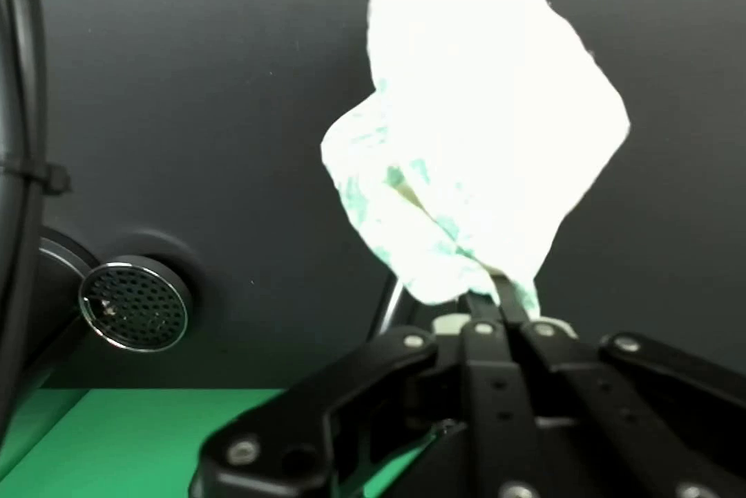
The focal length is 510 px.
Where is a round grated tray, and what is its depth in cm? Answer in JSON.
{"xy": [137, 303], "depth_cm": 42.8}
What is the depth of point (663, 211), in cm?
41.2
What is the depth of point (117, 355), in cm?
49.0
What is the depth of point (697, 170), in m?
0.396
